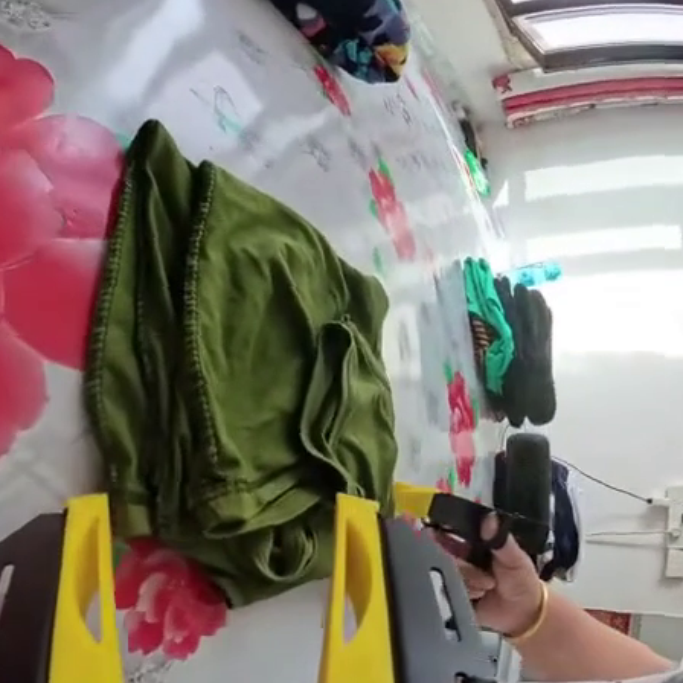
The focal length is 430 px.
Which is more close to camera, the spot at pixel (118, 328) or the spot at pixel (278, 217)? Weighing the spot at pixel (118, 328) against the spot at pixel (278, 217) for camera distance, the nearer is the spot at pixel (118, 328).
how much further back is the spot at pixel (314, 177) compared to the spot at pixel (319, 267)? The depth offset of the spot at pixel (314, 177) relative to the spot at pixel (319, 267) is 10.5 centimeters.
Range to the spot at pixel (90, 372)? The spot at pixel (90, 372) sits 15.1 centimeters from the camera.
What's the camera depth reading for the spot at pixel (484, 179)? The image puts the spot at pixel (484, 179) at a depth of 176.9 centimeters.
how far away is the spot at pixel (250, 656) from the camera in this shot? The z-distance from the camera to the spot at pixel (250, 656) is 18.6 centimeters.
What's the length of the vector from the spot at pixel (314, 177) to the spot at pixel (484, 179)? The straight-line distance between the spot at pixel (314, 177) and the spot at pixel (484, 179) is 160.7 centimeters.
